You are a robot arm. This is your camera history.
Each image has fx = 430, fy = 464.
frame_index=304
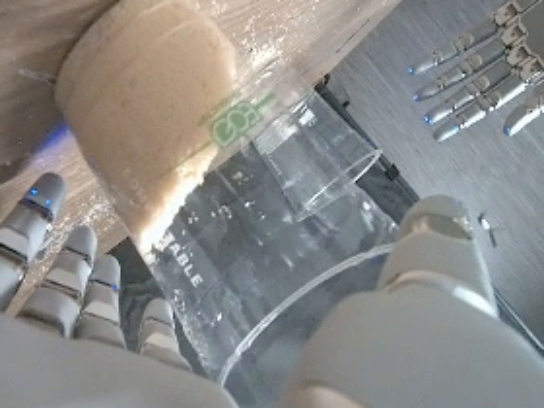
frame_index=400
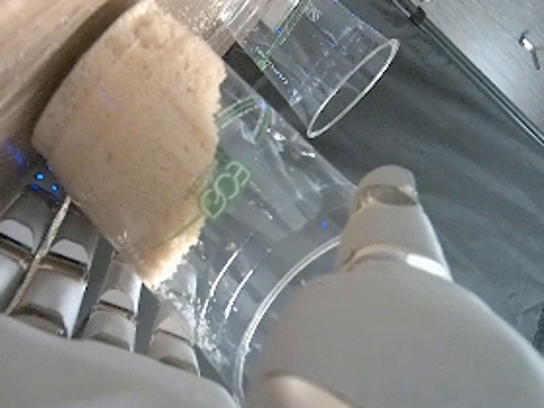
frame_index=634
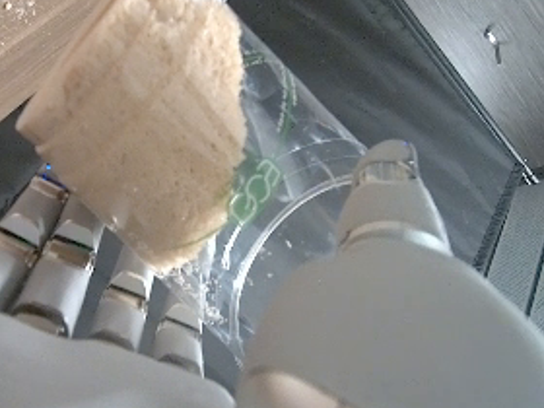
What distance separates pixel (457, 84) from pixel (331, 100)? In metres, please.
Around 0.4 meters.
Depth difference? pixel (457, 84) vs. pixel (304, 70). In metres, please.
Pixel (457, 84) sits 0.3 meters further back.
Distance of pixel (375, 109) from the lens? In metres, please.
About 1.0 meters from the camera.
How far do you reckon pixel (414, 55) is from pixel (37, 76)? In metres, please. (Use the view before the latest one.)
Around 1.1 meters, point to point.
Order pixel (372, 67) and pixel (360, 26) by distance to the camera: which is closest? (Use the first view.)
Pixel (360, 26) is nearer.
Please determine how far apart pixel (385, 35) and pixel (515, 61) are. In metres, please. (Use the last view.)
I'd say 1.3 meters.
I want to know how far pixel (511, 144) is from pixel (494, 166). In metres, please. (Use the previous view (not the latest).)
I get 0.1 meters.
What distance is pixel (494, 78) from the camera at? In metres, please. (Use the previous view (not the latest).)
Roughly 2.3 meters from the viewpoint.
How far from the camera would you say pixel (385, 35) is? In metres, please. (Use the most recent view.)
Roughly 1.1 meters.
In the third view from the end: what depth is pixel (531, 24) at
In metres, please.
0.5 meters or so.
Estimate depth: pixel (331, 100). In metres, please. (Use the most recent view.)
Close to 0.9 meters.
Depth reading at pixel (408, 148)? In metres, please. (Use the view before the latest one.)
Pixel (408, 148) sits about 1.0 meters away.
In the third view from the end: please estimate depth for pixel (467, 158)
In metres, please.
Estimated at 2.2 meters.
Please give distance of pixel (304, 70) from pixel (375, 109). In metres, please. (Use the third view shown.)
Around 0.2 meters.
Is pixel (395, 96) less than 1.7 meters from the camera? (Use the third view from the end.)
no
